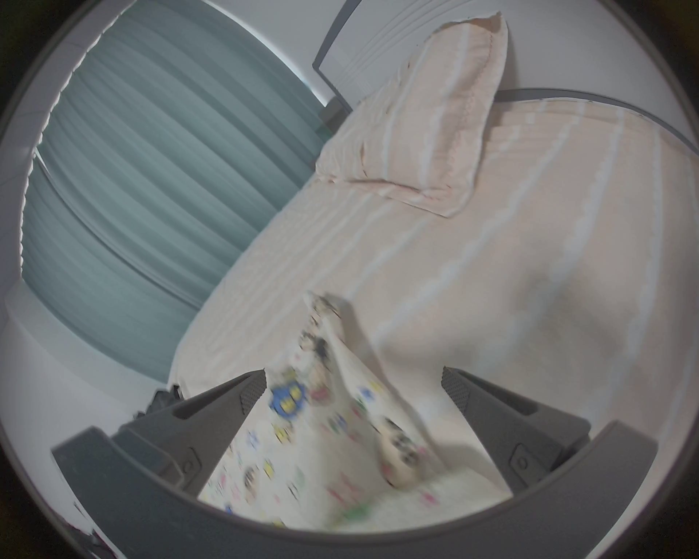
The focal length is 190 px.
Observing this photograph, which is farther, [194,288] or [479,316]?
[194,288]

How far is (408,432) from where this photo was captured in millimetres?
103

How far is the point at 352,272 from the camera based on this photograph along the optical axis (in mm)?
242

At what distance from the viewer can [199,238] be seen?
1086mm

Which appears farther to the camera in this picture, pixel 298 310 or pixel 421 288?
pixel 298 310

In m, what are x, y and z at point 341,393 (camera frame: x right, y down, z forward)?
(-0.006, 0.093, 0.138)

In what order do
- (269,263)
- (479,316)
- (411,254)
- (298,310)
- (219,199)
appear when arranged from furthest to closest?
(219,199), (269,263), (298,310), (411,254), (479,316)

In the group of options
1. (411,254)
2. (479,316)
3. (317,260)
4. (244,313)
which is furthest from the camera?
(244,313)

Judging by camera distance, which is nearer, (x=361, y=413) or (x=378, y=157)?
(x=361, y=413)

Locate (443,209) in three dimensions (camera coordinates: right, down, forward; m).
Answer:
(0.112, -0.083, 0.201)

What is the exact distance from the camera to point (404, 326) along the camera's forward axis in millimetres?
156

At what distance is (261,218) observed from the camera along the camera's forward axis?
3.949 ft

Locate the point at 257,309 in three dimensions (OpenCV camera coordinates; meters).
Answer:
(-0.198, 0.064, 0.380)

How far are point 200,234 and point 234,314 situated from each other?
102.5 centimetres

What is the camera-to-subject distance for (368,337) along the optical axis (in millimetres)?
171

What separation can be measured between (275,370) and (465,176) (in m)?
0.351

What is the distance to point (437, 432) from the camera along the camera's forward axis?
95 millimetres

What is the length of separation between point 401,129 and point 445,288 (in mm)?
241

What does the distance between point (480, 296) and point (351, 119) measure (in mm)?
727

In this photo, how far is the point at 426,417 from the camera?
105 millimetres

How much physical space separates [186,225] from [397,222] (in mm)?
1428

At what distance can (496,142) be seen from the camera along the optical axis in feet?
0.665

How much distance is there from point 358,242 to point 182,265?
1.514 m
